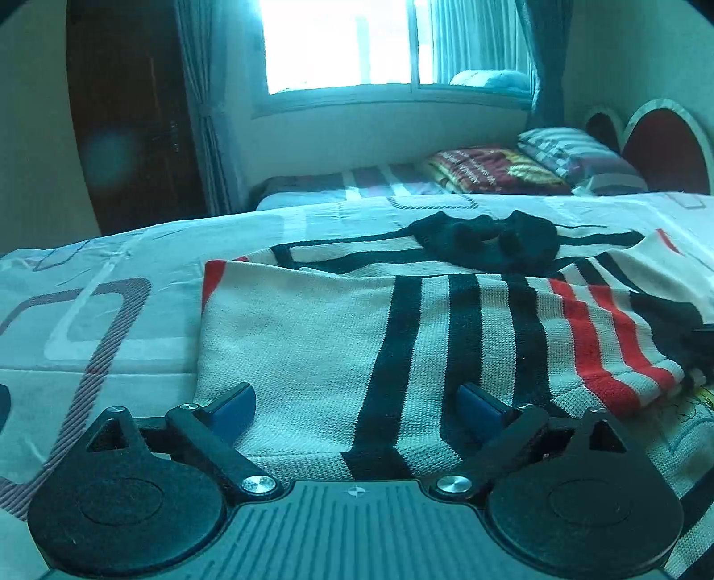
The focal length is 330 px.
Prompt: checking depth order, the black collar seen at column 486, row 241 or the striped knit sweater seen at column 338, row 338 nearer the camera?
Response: the striped knit sweater

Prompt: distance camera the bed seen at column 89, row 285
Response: about 26.8 cm

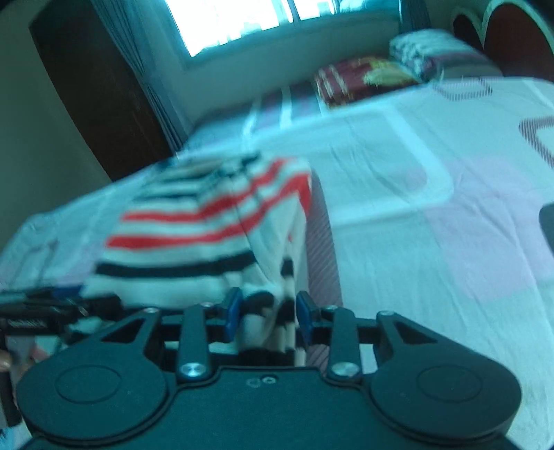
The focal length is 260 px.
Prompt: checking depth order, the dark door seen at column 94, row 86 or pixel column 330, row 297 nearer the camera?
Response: pixel column 330, row 297

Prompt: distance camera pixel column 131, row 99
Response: about 156.8 cm

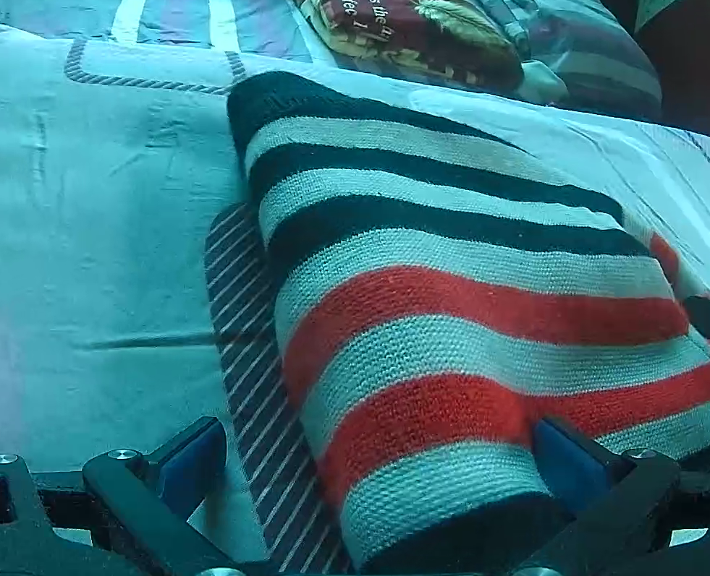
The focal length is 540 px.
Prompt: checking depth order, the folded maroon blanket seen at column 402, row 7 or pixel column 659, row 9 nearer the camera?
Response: the folded maroon blanket seen at column 402, row 7

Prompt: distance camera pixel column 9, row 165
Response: about 18.8 cm

